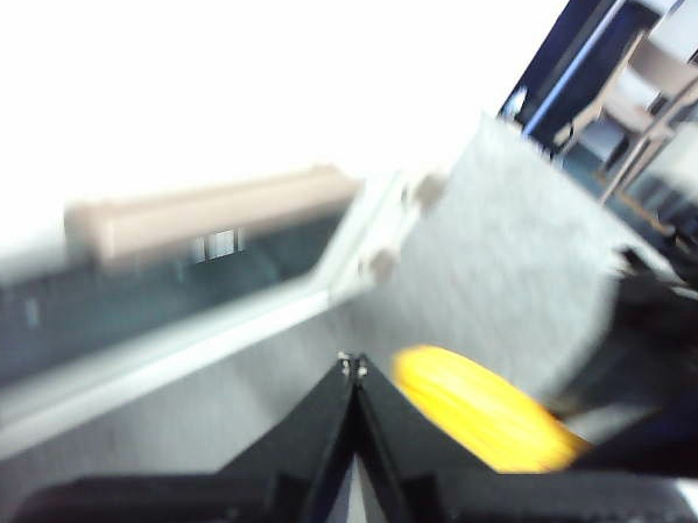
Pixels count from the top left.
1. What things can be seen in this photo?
Black gripper parts, a yellow object, a grey surface, a pale bar by a dark panel, a chair
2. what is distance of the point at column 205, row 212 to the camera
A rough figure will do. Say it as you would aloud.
two hundred millimetres
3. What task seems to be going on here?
The gripper seems to be handling or moving a rounded yellow object over a grey surface, though blur makes it hard to be sure.
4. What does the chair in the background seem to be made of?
It looks like light-coloured wood, though it's too blurry to be certain.
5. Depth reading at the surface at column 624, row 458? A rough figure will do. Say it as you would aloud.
two hundred twenty millimetres
